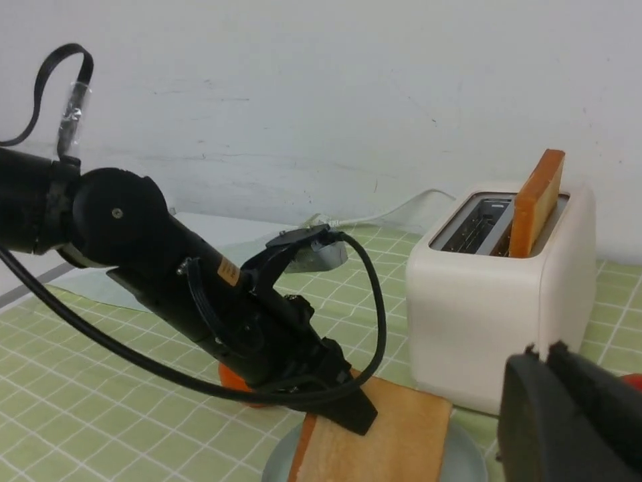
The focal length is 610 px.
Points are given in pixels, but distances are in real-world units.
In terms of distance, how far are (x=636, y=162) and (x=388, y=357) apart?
37.9 centimetres

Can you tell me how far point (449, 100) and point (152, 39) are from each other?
57.9 cm

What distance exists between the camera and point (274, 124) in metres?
1.047

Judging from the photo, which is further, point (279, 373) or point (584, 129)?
point (584, 129)

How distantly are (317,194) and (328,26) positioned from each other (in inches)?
11.47

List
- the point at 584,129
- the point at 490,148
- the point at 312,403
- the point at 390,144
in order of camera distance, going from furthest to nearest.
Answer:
the point at 390,144 > the point at 490,148 > the point at 584,129 > the point at 312,403

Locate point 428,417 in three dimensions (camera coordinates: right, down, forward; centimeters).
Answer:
(8.9, 14.6, 50.4)

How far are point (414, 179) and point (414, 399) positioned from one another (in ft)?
1.589

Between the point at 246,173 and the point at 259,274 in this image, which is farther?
the point at 246,173

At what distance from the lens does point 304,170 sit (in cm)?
106.2

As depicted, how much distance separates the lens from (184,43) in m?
1.070

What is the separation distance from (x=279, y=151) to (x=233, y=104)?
0.117 m

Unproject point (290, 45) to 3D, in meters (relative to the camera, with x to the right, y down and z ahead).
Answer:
(-0.047, -0.304, 0.949)

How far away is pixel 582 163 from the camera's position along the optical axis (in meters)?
0.774

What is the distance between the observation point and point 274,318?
1.432 feet

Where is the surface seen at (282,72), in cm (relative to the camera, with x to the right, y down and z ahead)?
(-6.2, -27.1, 98.2)

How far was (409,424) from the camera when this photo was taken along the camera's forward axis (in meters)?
0.503

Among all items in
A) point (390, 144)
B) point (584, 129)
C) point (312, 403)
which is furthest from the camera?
point (390, 144)

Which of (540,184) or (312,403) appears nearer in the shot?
(312,403)

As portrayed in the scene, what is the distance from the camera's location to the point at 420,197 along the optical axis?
0.941 metres

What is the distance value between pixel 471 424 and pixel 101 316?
1.881 ft

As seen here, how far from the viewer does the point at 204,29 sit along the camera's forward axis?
1.028 m

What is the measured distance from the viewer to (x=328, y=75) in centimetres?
93.7
